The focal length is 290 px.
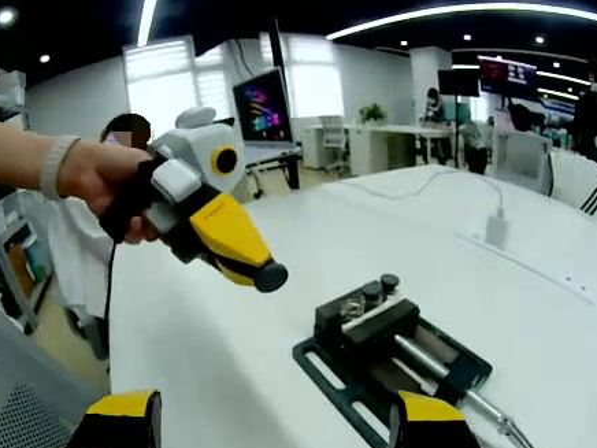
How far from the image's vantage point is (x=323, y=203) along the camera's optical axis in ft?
2.269

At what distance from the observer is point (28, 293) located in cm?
146.6

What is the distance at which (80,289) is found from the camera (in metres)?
0.609

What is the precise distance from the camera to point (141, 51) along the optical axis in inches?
138.43

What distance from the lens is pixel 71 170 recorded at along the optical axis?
0.198m

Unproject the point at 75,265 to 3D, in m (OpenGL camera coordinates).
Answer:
(-0.595, -0.094, -0.608)

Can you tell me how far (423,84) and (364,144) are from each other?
262.1 cm

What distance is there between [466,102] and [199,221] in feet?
15.687

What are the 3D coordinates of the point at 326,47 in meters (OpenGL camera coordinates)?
(0.606, 3.384, -4.793)

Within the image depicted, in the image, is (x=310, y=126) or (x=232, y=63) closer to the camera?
(x=232, y=63)

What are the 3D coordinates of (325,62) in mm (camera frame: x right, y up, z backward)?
(564, 3067, -4877)

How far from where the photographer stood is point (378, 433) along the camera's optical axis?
0.168 metres

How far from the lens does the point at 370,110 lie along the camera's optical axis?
4205 millimetres

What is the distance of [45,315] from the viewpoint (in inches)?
56.77

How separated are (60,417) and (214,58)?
16.779ft

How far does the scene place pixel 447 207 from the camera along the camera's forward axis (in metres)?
0.628

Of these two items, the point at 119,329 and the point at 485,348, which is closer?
the point at 485,348

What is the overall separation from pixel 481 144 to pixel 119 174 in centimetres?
445.2

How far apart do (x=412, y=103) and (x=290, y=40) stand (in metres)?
3.002

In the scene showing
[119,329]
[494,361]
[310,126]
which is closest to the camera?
[494,361]

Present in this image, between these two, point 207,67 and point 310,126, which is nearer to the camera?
point 207,67

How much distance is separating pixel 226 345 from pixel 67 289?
633mm

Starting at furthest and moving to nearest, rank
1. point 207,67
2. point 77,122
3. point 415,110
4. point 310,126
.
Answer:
point 415,110 → point 310,126 → point 207,67 → point 77,122
